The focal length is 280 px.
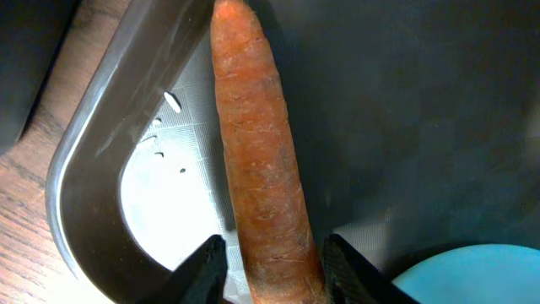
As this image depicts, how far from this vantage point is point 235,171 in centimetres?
7.7

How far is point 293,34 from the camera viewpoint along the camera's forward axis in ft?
0.271

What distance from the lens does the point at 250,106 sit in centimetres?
7.1

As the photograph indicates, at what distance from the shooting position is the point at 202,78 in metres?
0.086

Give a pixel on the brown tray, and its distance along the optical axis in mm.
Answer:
(100, 152), 85 mm

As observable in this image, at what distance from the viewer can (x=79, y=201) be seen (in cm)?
8.9

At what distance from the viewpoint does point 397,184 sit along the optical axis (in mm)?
100

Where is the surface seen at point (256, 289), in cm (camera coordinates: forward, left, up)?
(8.5, 0.5, -4.2)

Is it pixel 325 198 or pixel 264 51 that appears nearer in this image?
pixel 264 51

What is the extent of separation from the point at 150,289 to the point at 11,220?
0.058 meters

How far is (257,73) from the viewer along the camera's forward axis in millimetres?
70

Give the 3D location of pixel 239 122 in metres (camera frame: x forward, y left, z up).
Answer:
(0.072, 0.009, 0.008)

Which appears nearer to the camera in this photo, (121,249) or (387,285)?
(387,285)

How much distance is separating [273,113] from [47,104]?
0.076 meters

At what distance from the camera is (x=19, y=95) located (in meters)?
0.082

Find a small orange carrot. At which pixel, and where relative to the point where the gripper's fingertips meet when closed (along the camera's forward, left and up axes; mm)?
(256, 160), offset (-21, 3, 31)

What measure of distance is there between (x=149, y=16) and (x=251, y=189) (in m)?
0.052
